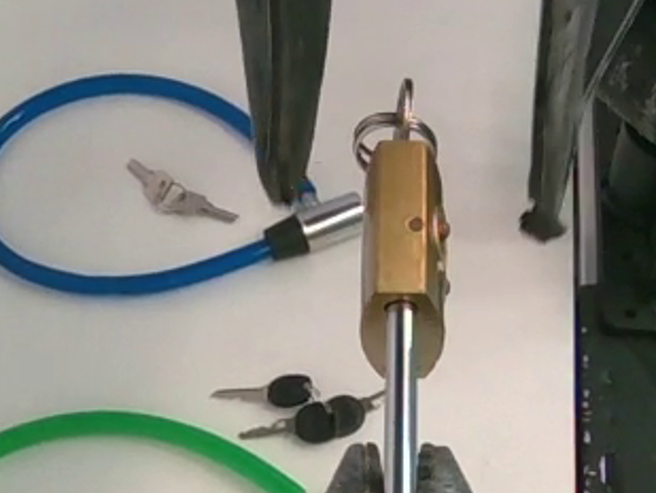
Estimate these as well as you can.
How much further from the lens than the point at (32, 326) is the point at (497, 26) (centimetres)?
Approximately 12.7 centimetres

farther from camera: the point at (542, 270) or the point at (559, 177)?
The point at (542, 270)

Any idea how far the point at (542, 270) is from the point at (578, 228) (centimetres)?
Approximately 3.9 centimetres

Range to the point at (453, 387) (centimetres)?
Approximately 48.9 centimetres

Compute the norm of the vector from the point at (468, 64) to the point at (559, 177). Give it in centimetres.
Approximately 50.5 centimetres

